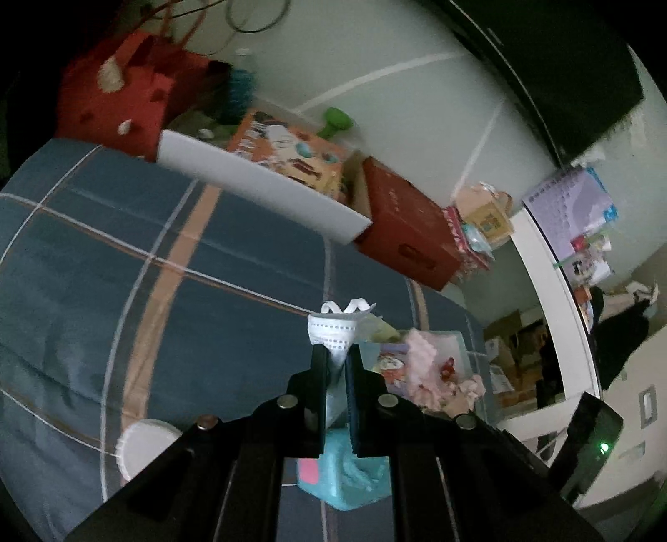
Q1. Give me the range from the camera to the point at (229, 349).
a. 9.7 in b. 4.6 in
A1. a

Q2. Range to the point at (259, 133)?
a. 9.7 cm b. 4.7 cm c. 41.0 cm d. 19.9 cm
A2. c

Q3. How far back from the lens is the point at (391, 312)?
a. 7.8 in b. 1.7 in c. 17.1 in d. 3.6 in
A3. c

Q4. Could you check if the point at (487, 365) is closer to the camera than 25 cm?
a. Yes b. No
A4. b

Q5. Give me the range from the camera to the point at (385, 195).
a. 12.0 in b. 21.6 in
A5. b

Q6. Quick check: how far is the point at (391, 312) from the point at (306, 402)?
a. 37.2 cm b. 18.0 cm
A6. a

